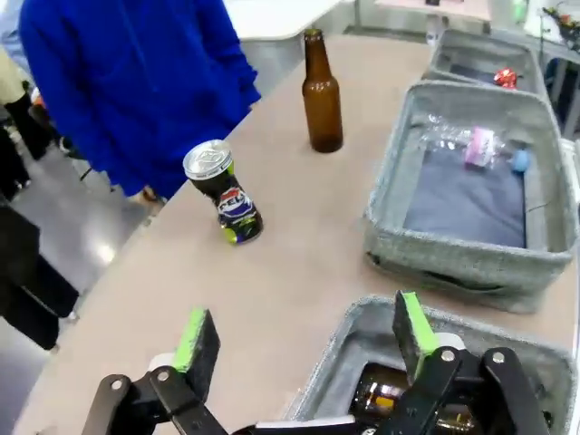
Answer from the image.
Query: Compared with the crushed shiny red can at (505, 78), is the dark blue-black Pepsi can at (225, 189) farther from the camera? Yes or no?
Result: no
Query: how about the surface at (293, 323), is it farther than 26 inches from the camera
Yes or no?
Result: no
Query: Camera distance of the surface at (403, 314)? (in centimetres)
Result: 12.7 centimetres
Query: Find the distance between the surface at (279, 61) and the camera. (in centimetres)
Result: 112.2 centimetres
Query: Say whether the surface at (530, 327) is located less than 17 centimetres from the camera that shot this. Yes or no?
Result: no
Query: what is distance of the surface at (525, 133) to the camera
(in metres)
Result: 0.401 metres
